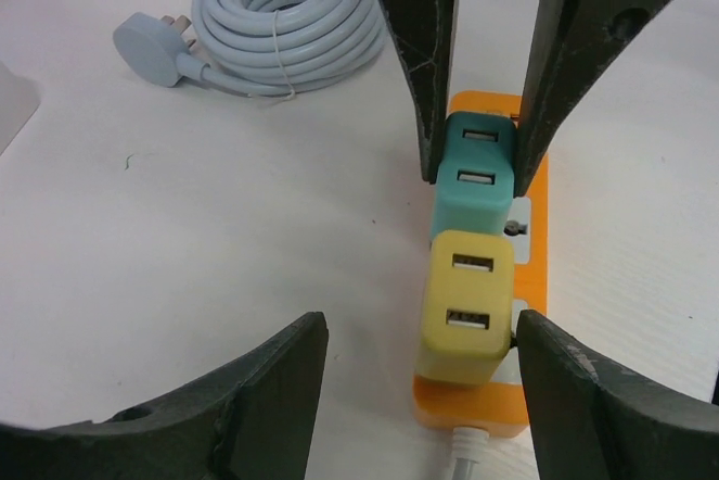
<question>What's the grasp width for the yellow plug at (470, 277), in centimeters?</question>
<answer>I'd estimate 2.6 cm.</answer>
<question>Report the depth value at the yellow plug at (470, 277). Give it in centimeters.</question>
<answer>Depth: 14.1 cm.</answer>
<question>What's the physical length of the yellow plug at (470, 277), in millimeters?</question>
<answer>My estimate is 47 mm.</answer>
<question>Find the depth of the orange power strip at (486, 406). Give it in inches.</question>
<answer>Around 6.6 in.</answer>
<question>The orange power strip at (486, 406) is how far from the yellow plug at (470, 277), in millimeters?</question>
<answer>Straight line: 55 mm.</answer>
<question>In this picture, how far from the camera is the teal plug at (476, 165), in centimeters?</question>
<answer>Depth: 15.6 cm.</answer>
